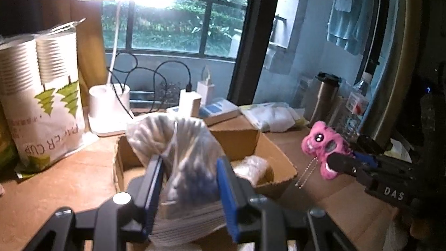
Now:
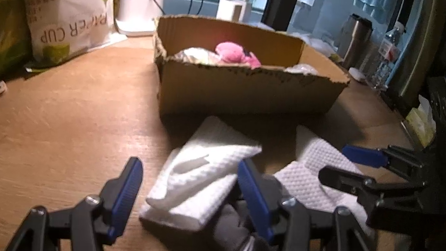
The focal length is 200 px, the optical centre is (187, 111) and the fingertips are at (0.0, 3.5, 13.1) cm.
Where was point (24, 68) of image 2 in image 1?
[15, 172]
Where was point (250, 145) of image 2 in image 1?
out of view
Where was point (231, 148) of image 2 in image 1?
out of view
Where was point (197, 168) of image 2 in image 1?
out of view
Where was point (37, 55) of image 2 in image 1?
[24, 161]
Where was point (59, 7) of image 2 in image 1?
[35, 128]
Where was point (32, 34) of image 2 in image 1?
[17, 146]
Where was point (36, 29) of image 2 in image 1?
[20, 144]
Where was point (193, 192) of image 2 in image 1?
out of view
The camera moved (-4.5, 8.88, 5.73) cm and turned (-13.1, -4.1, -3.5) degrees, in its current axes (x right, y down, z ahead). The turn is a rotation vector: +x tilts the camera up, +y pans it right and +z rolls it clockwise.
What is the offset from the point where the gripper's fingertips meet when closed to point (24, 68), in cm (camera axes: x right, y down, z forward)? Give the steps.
Same point in image 1: (15, 172)
Lens distortion: too large to triangulate
Depth ≈ 21.0 cm
Right of the camera ≈ -23.3 cm
Down from the camera ≈ -6.2 cm
Offset = (right, down, depth) - fingertips = (-23.3, -6.2, 21.0) - (0.0, 3.5, 13.1) = (-23.3, -9.7, 7.9) cm
If I closed now, would that point be between the fingertips? no
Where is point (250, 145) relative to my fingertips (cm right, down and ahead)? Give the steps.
Same point in image 1: out of view, so can't triangulate
Depth ≈ 17.1 cm
Right of the camera ≈ 5.6 cm
Down from the camera ≈ 3.0 cm
Offset = (right, down, depth) - fingertips = (5.6, 3.0, 17.1) - (0.0, 3.5, 13.1) = (5.6, -0.5, 4.0) cm
If I closed now, would that point be between the fingertips? no
